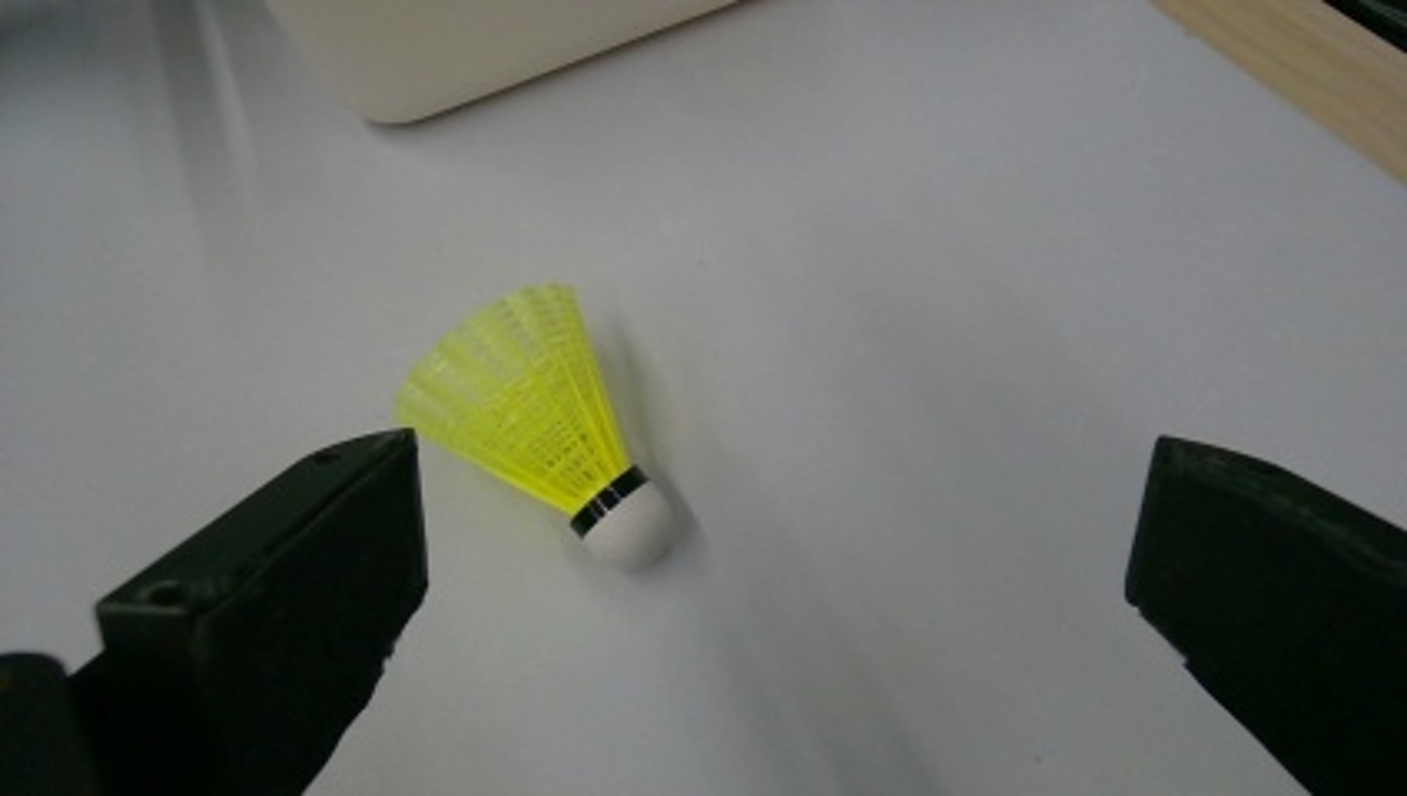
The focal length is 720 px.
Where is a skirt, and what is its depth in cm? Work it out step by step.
Position in the image: (516, 406)
Endpoints: (459, 328), (611, 480)
Span in the image = √((611 − 459)² + (480 − 328)²) = 215 px
Real span ≈ 5.9 cm
Distance from the camera = focal length × real span / span in the image = 720 × 5.9 / 215 = 19.8 cm
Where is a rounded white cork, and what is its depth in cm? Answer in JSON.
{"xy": [628, 519], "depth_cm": 20.3}
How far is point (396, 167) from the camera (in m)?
0.305
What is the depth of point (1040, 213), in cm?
27.1
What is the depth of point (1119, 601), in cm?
20.3
